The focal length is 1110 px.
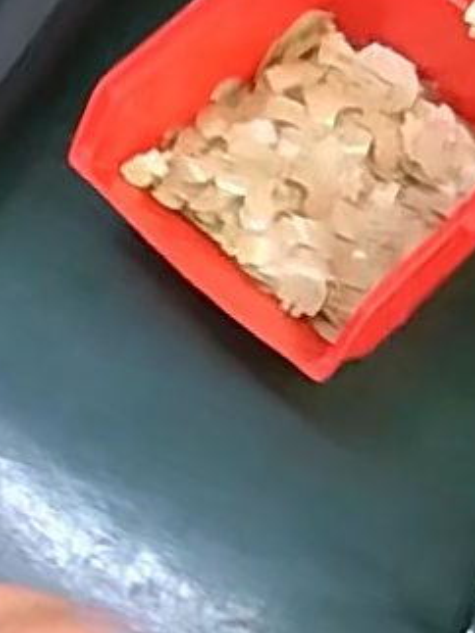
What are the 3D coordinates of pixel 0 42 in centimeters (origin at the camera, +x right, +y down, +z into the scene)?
(-8.6, -10.0, 40.5)

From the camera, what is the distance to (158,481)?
0.379 m

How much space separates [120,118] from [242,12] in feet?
0.201

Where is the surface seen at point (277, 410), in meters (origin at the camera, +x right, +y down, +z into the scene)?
(0.014, 0.033, 0.393)

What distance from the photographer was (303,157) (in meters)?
0.408

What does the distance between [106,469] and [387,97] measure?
0.567 ft

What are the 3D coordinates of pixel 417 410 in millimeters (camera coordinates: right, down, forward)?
(63, 33, 394)

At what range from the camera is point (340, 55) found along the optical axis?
0.425m

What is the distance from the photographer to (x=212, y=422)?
39.0 centimetres

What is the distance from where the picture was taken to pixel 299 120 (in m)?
0.412

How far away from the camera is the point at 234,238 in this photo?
395 millimetres

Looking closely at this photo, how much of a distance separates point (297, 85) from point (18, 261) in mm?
123

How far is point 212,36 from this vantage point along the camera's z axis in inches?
15.65

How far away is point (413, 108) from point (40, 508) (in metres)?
0.199

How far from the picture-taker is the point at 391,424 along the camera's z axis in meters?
0.391

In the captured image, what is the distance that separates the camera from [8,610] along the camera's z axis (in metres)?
0.239

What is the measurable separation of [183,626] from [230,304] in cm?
10.8

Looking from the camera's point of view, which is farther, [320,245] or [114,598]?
[320,245]

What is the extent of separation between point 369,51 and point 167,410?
0.157 metres
